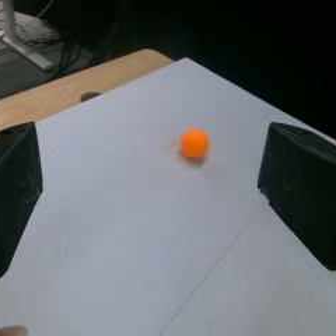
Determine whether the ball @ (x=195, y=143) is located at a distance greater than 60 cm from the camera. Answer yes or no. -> No
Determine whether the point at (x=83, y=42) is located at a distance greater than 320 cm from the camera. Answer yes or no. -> No
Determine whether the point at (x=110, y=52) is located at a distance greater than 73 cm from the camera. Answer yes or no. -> Yes
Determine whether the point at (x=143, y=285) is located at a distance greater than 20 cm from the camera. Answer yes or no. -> Yes
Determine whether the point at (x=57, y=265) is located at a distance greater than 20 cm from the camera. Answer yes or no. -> Yes
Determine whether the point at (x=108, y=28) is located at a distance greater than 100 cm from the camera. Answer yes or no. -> Yes
